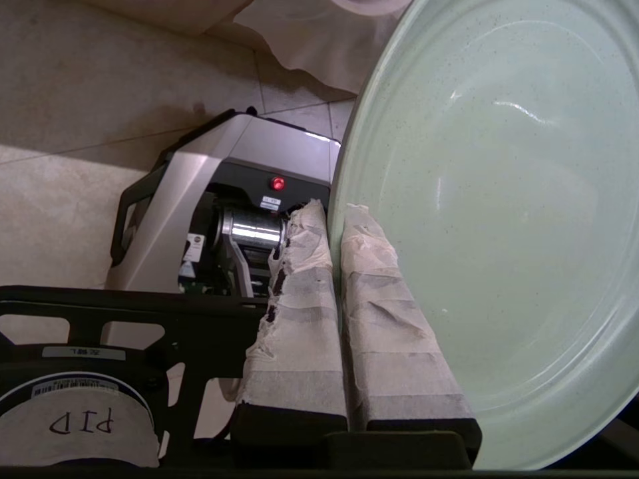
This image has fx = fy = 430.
Operator: Estimate the camera's range to pixel [322, 90]. (Unit: centimetres) Format: JSON
Robot: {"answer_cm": 114.2}
Operator: Tell me how far it is between pixel [108, 47] and pixel [245, 149]. (Unit: centimetres) Format: JSON
Robot: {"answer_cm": 38.8}
Operator: closer to camera: pixel [132, 414] or pixel [159, 103]? Format: JSON
Robot: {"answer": "pixel [132, 414]"}
Operator: Quick one: pixel [108, 47] or pixel [143, 418], which is farther out from the camera? Format: JSON
Robot: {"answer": "pixel [108, 47]"}
Operator: In the actual world, pixel [139, 130] is how far from pixel [322, 90] (centimetres)? Format: JSON
Robot: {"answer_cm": 47.5}
Operator: Is pixel [245, 149] more distant from the camera than 35 centimeters? Format: JSON
Robot: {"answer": true}
Operator: Let me know the depth of pixel [139, 130]. (Unit: centimetres) Format: JSON
Robot: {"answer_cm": 97.3}
